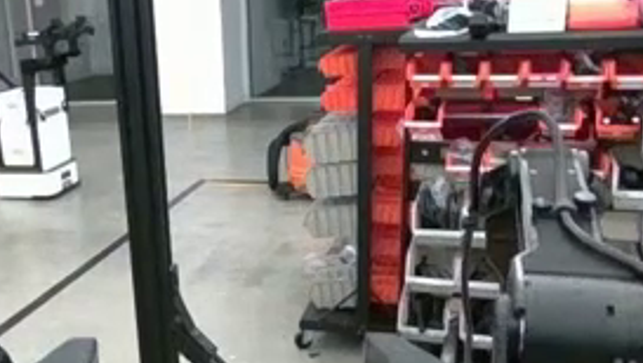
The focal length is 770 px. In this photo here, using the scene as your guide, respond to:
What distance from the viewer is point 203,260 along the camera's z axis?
160.83 inches

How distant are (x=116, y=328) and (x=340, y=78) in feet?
4.722

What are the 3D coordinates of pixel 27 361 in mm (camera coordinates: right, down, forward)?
(-1207, 743, 2937)

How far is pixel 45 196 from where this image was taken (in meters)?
5.350

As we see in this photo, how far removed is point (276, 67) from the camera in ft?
20.248

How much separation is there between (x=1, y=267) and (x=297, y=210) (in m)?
1.896

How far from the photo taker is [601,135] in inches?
91.38

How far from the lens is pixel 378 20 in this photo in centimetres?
274.5

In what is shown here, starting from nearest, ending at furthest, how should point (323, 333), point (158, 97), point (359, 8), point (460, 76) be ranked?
point (158, 97) → point (460, 76) → point (359, 8) → point (323, 333)

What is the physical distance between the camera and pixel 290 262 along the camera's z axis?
406.3cm

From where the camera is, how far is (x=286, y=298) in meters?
3.616

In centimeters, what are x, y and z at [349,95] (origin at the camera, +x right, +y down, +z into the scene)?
(8.5, -30.9, 289.2)

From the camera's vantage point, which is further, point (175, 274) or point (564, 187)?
point (175, 274)

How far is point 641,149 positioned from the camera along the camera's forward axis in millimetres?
2268

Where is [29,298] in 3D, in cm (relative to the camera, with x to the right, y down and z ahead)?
(-145.4, 57.9, 358.6)

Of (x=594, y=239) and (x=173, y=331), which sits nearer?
(x=594, y=239)

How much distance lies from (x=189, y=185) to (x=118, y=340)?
2.470m

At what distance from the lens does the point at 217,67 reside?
6108 mm

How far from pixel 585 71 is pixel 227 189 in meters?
3.388

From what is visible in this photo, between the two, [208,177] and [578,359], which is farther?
[208,177]

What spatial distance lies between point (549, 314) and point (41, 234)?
14.866ft

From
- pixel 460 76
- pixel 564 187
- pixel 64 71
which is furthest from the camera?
pixel 64 71

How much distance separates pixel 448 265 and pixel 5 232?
10.487 feet
